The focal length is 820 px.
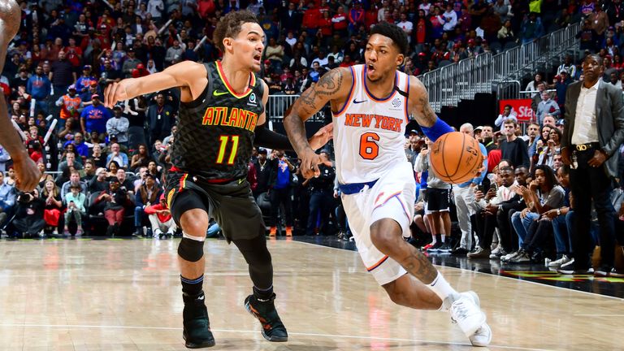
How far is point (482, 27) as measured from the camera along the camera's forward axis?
21.3 meters

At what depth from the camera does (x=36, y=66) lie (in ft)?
67.5

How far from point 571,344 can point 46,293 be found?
475 centimetres

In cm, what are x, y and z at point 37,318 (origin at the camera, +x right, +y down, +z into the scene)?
(-202, 106, 607)

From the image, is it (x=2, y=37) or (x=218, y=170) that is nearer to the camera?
(x=2, y=37)

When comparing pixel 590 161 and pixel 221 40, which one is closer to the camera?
pixel 221 40

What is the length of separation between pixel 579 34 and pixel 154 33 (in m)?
10.6

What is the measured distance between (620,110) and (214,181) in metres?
5.45

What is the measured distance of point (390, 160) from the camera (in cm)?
525

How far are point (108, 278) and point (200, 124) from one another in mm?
4336

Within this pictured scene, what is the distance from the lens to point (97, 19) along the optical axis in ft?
74.3

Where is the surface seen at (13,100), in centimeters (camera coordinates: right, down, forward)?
(-713, -179, 1969)

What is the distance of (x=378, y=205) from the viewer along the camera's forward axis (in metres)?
5.01

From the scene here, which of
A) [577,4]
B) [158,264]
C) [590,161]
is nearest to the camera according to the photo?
[590,161]

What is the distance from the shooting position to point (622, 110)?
8.91 m

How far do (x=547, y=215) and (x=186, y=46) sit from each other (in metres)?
13.4

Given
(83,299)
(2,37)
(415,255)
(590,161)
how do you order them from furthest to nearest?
(590,161) > (83,299) > (415,255) > (2,37)

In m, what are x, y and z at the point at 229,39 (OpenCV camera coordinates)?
(-0.54, -0.89, 5.38)

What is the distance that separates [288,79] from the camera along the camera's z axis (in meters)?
20.4

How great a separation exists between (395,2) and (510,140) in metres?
11.3

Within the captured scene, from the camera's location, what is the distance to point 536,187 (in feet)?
35.0

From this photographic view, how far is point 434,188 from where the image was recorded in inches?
488
